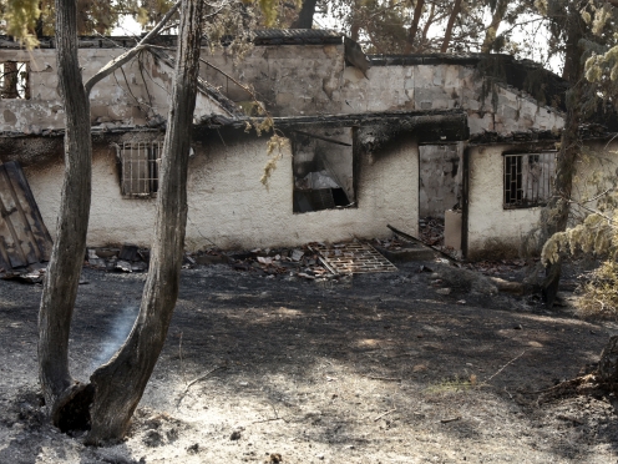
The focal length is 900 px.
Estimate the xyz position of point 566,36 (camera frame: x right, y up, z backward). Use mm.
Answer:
(4477, 3393, -15527)

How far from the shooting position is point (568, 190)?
14246 millimetres

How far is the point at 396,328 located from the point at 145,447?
5330 millimetres

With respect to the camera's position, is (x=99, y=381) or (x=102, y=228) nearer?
(x=99, y=381)

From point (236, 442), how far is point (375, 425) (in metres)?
1.40

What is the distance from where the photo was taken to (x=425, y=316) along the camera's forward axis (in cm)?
1334

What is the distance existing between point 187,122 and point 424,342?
5531mm

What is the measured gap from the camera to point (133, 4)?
11.2 metres

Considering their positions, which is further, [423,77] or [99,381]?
[423,77]

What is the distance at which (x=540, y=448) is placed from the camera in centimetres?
829

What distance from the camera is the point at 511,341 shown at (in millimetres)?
12128

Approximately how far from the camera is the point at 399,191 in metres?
18.1

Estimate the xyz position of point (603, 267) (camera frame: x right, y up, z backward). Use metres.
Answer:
(3.24, -0.39, -9.85)

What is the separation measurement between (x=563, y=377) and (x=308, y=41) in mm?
12084

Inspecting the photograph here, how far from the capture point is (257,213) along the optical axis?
17.2 m

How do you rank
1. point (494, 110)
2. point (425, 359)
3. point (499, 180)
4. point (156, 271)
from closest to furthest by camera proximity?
point (156, 271) → point (425, 359) → point (499, 180) → point (494, 110)

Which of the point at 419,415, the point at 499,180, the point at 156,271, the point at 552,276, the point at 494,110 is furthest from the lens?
the point at 494,110

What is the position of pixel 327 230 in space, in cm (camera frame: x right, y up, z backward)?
(36, 4, -1772)

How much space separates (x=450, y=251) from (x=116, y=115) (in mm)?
7565

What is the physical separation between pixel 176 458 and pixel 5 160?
927cm

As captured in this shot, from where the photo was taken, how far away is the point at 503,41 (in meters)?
19.6

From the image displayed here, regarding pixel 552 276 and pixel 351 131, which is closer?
pixel 552 276

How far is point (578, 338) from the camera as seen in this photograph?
12.8 meters
